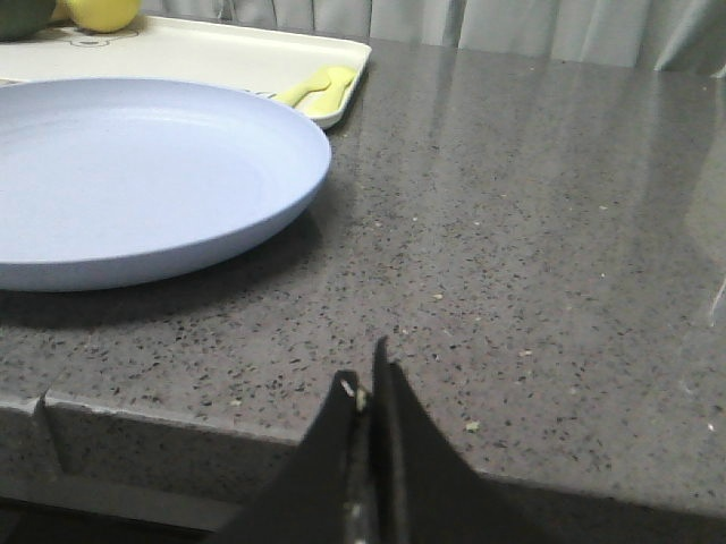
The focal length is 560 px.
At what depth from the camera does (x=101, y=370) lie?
19.4 centimetres

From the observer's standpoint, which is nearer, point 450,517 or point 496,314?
point 450,517

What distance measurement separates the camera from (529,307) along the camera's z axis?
0.806 ft

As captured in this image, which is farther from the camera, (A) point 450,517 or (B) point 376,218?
(B) point 376,218

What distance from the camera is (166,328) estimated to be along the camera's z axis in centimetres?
21.5

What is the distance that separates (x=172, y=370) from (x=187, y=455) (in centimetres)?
3.0

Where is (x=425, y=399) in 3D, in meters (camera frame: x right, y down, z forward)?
(0.023, 0.049, 0.195)

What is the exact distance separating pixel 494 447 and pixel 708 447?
0.07 meters

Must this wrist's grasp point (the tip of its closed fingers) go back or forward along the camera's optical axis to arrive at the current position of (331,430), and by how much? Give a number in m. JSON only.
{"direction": "back", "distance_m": 0.029}

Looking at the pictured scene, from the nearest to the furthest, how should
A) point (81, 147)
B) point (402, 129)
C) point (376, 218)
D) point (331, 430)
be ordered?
1. point (331, 430)
2. point (376, 218)
3. point (81, 147)
4. point (402, 129)

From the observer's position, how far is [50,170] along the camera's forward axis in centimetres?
31.5

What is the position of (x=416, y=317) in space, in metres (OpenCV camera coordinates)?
(0.024, 0.025, 0.233)

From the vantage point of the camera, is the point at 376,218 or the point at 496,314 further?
the point at 376,218

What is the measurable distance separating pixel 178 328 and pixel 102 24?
18.73 inches

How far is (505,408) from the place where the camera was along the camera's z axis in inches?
7.65

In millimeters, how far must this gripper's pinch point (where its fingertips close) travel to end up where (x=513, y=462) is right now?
81

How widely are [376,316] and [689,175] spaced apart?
29.3 cm

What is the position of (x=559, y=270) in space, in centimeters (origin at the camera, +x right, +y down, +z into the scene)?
(9.8, 0.6, 27.4)

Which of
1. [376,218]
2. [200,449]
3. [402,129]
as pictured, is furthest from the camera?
[402,129]

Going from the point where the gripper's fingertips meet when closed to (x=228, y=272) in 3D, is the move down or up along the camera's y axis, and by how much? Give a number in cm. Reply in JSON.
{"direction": "up", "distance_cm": 2.6}

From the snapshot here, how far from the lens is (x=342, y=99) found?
0.47 metres

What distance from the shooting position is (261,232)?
0.773 ft

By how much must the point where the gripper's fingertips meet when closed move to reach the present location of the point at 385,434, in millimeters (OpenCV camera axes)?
(1, -4, -29)

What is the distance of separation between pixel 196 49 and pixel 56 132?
252 millimetres

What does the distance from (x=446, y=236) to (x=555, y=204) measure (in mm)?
86

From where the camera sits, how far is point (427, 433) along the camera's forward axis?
0.09m

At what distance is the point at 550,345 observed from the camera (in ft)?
0.74
